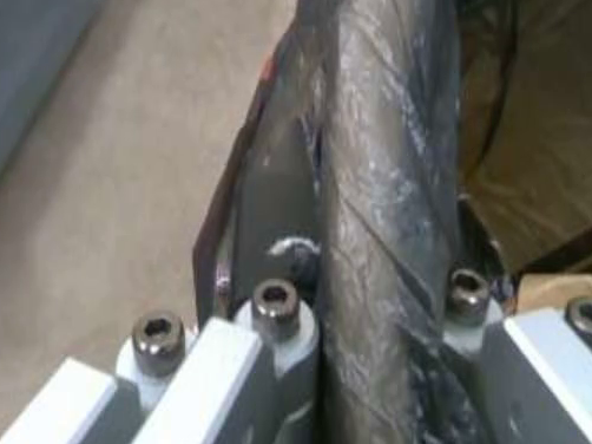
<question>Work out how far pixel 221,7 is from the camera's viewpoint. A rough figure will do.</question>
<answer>About 34 in.</answer>
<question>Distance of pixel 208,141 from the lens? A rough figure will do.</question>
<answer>About 29 in.</answer>
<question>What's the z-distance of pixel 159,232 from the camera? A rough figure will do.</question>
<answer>About 26 in.</answer>
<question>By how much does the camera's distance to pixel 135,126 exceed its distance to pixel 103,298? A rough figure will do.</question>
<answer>About 5 in.</answer>
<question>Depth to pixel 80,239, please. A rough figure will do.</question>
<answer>About 25 in.</answer>
